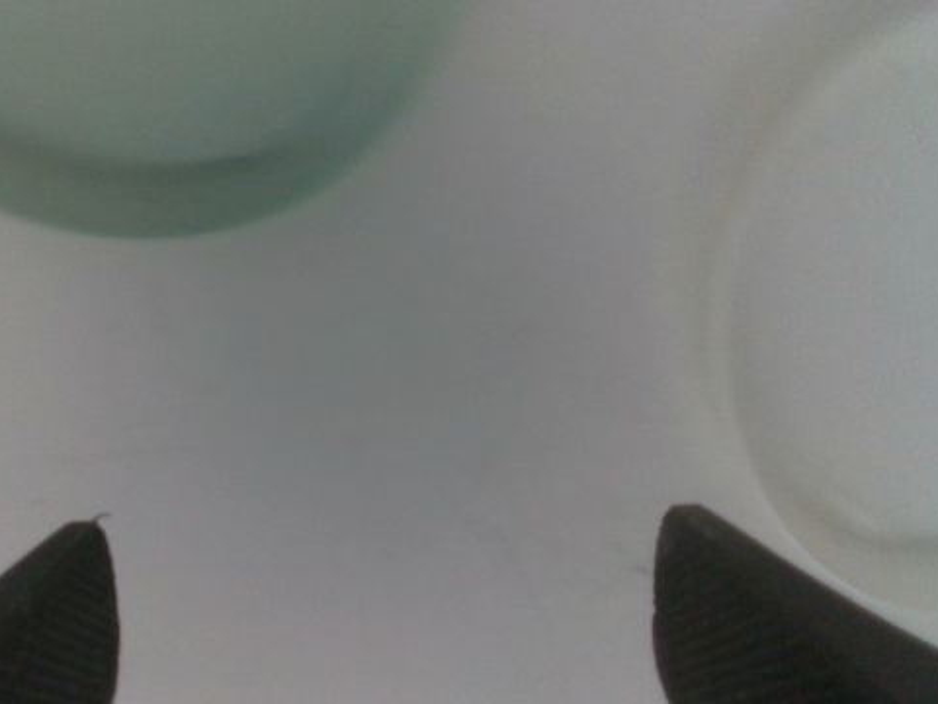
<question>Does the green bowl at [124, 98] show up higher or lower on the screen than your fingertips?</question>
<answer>In the frame, the green bowl at [124, 98] appears higher than the fingertips.</answer>
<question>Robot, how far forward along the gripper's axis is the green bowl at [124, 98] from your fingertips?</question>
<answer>That'd be 15.4 centimetres.</answer>
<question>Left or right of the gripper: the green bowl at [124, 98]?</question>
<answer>That's left.</answer>
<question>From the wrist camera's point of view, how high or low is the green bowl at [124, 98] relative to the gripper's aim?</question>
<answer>Target offset 4.5 centimetres up.</answer>
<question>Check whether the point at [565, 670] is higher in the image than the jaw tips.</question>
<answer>No.</answer>
